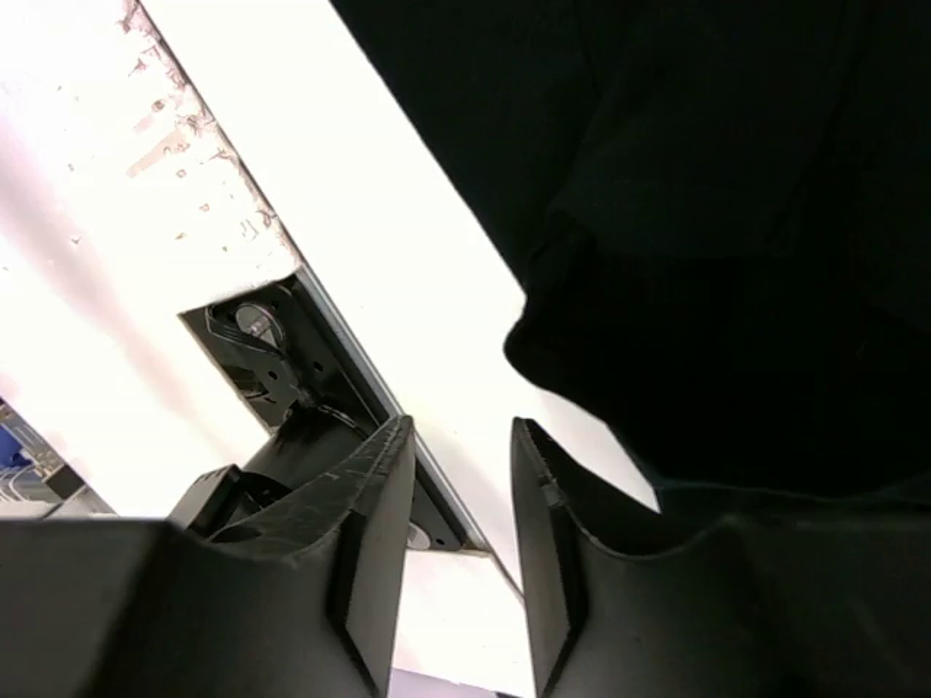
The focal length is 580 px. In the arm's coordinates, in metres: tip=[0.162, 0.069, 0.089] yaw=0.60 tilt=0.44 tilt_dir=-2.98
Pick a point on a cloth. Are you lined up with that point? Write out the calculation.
Cloth: pixel (698, 218)
Where the gripper would land: (541, 291)
Error right in the picture ≈ 0.045 m
Error up in the picture ≈ 0.039 m
Picture right, in the arm's axes = (cos(yaw), sin(yaw)) = (cos(0.60), sin(0.60)) = (0.825, 0.565)
Picture up, in the arm's axes = (-sin(yaw), cos(yaw)) = (-0.565, 0.825)
Move = error right * picture right + error up * picture up = 0.045 * (0.825, 0.565) + 0.039 * (-0.565, 0.825) = (0.015, 0.058) m
Target = tip + move = (0.162, 0.069) + (0.015, 0.058) = (0.177, 0.127) m
Length of the move = sqrt(0.015^2 + 0.058^2) = 0.060 m
Lined up (within 0.02 m)? 0.060 >= 0.02, so no
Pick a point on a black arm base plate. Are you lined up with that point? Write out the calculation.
Black arm base plate: pixel (269, 362)
Where the gripper would land: (541, 291)
Error right in the picture ≈ -0.151 m
Error up in the picture ≈ -0.091 m
Picture right, in the arm's axes = (cos(yaw), sin(yaw)) = (cos(0.60), sin(0.60)) = (0.825, 0.565)
Picture up, in the arm's axes = (-sin(yaw), cos(yaw)) = (-0.565, 0.825)
Move = error right * picture right + error up * picture up = -0.151 * (0.825, 0.565) + (-0.091) * (-0.565, 0.825) = (-0.073, -0.160) m
Target = tip + move = (0.162, 0.069) + (-0.073, -0.160) = (0.089, -0.091) m
Length of the move = sqrt((-0.073)^2 + (-0.160)^2) = 0.176 m
Lined up (within 0.02 m)? 0.176 >= 0.02, so no
